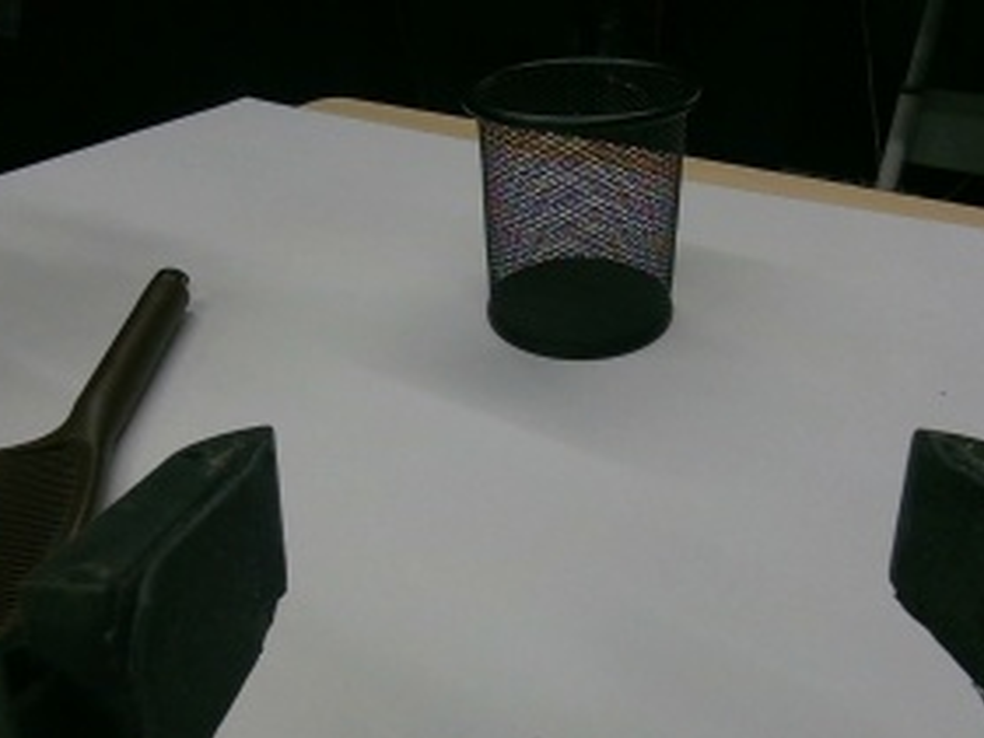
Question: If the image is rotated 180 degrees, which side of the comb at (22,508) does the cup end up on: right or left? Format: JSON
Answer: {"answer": "left"}

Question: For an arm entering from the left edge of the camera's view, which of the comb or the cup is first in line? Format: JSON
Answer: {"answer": "the comb"}

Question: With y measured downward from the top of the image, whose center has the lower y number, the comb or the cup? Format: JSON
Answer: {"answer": "the cup"}

